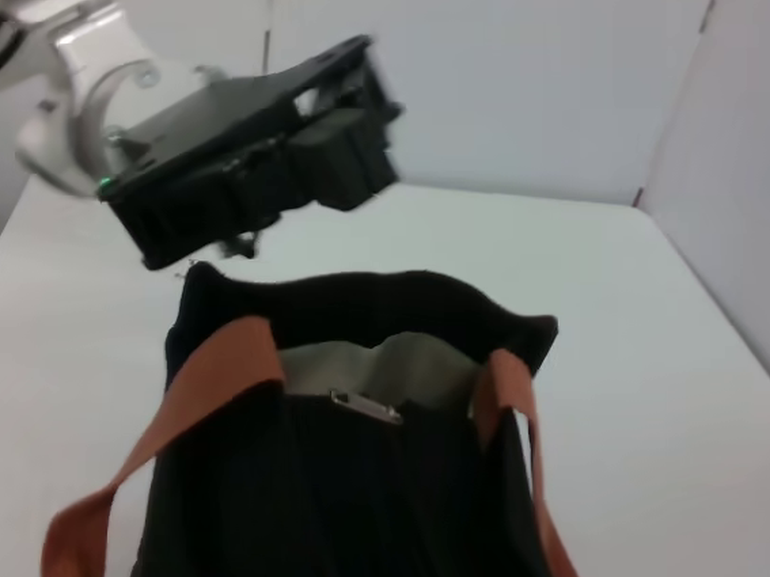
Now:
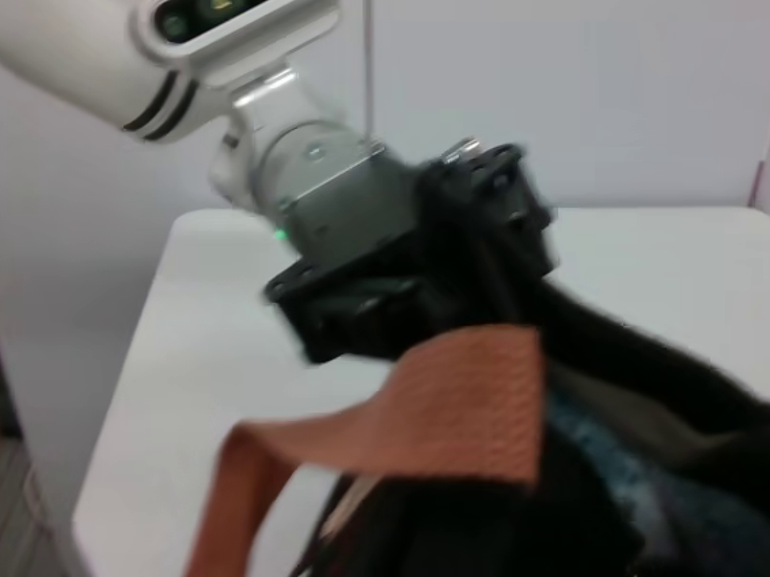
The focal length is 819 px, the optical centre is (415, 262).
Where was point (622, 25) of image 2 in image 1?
[529, 11]
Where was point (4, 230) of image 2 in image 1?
out of view
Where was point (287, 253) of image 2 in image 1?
hidden
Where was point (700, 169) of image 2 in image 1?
[591, 165]
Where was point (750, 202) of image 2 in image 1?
[635, 203]
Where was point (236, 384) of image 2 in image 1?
[84, 346]
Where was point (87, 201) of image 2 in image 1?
out of view
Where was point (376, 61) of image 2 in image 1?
[274, 17]
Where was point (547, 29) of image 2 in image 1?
[454, 6]
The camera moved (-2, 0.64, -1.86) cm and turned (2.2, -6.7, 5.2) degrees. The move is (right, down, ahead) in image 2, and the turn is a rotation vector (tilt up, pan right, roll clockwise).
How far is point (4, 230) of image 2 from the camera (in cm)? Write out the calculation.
Same point in image 1: out of view, so can't triangulate
Depth ~ 80.3 cm
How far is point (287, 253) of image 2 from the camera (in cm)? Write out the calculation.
Same point in image 1: hidden, so can't triangulate
Depth ~ 74.4 cm
